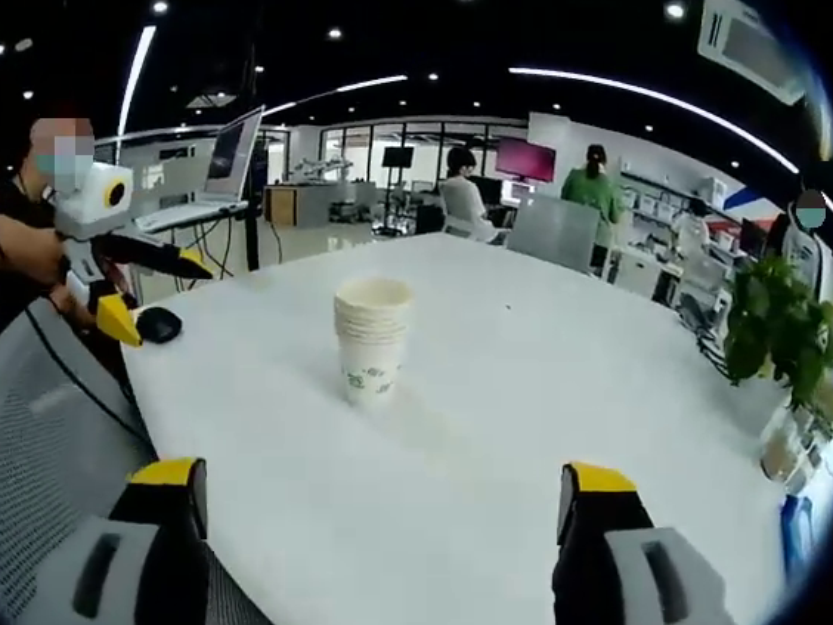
Should I advise someone starting from the cup to search to the left in the image for the laptop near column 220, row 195? -> yes
Viewed in portrait after a clockwise quarter-turn, does the black mouse lie toward the top or bottom? -> top
If an editor dragged the two together until they overlapped, respecting occlusion by depth, which of the black mouse or the laptop would get covered? -> the laptop
Would a block dropped immediately to the image-right of the laptop crowd the space between the laptop and the cup? -> yes
With y growing downward, would a filter keeping objects whose y is greater than the y of the laptop keep the black mouse? -> yes
Would the black mouse be cut away before the middle if you cropped the photo bit by bit from its left side? -> yes
